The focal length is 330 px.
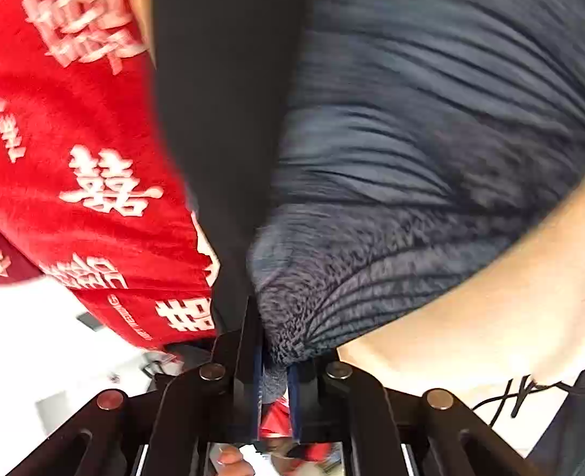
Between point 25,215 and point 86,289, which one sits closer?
point 25,215

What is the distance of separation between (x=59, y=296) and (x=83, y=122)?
3.959ft

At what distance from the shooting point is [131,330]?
4.273 ft

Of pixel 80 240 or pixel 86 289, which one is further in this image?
pixel 86 289

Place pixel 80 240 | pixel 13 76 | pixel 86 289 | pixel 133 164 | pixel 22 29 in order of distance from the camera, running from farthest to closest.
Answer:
pixel 86 289 → pixel 80 240 → pixel 133 164 → pixel 13 76 → pixel 22 29

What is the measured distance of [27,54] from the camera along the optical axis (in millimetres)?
304

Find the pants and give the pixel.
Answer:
(441, 70)

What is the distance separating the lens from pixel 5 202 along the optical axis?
1.706ft

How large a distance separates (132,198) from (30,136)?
0.245 m

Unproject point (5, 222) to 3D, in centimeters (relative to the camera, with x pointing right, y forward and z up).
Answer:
(-66.8, 56.3, 2.7)

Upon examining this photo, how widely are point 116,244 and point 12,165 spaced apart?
1.039ft

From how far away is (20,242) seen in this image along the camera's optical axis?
0.638 meters

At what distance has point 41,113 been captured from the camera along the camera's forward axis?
0.404 m

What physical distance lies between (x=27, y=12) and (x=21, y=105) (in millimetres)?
190

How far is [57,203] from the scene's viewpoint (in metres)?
0.572

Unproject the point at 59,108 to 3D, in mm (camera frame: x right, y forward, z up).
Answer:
(-370, 404, 204)

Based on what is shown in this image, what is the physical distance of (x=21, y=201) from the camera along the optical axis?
0.535m

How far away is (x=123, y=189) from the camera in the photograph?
57.6 centimetres
